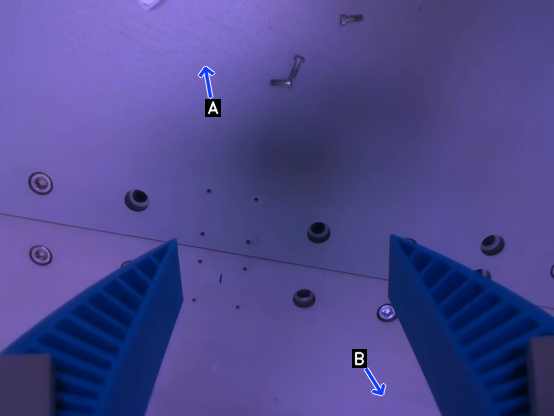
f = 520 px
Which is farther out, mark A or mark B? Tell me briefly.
It's mark B.
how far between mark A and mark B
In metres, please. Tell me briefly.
Best guess: 0.308 m.
